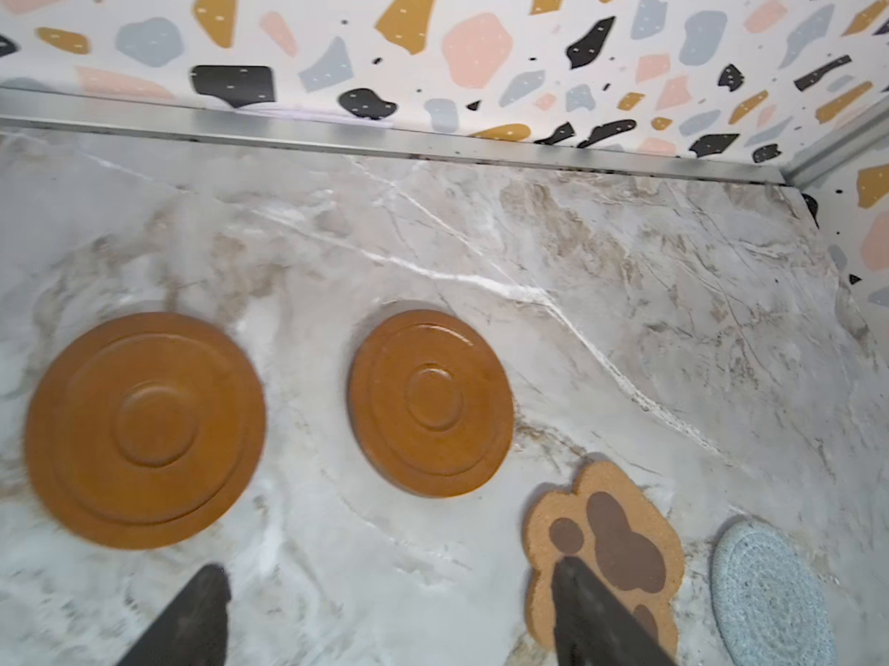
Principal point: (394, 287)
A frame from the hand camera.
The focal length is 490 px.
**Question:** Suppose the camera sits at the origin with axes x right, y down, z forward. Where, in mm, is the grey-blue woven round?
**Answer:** [262, 182, 338]

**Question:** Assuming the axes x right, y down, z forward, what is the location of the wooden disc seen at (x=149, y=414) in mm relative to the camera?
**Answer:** [-120, 49, 243]

